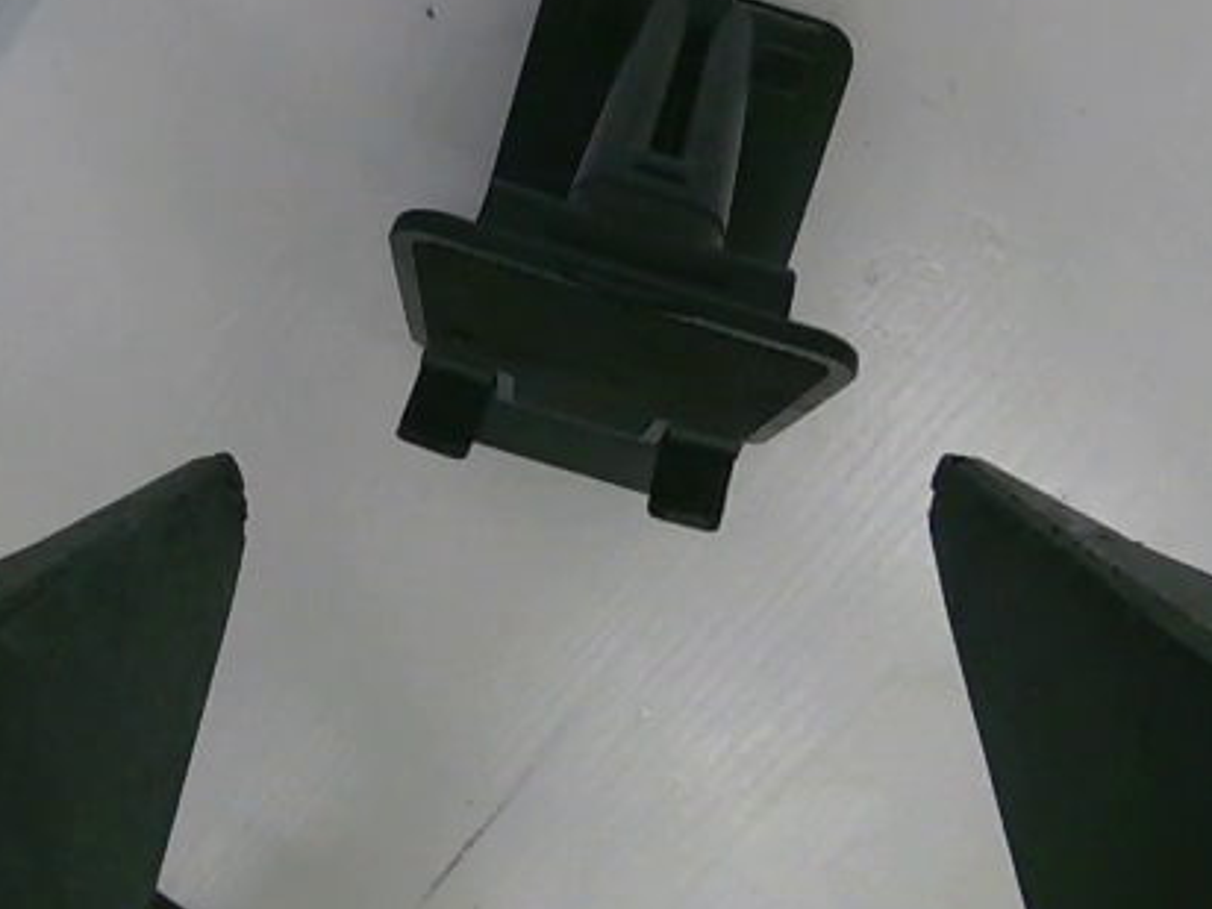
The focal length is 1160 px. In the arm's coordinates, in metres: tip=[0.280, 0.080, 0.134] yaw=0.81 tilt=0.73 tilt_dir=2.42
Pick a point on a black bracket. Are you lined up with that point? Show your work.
Black bracket: pixel (607, 336)
Where the gripper would land if lowered straight down: (599, 407)
Error right in the image ≈ 0.002 m
Error up in the image ≈ 0.016 m
Image right, in the arm's axes = (cos(yaw), sin(yaw)) = (cos(0.81), sin(0.81)) = (0.689, 0.724)
Image up, in the arm's axes = (-sin(yaw), cos(yaw)) = (-0.724, 0.689)
Move = error right × image right + error up × image up = 0.002 × (0.689, 0.724) + 0.016 × (-0.724, 0.689) = (-0.010, 0.012) m
Target = tip + move = (0.280, 0.080) + (-0.010, 0.012) = (0.270, 0.092) m
Length of the move = √((-0.010)² + 0.012²) = 0.016 m
Lined up (within 0.02 m)? 0.016 < 0.02, so yes
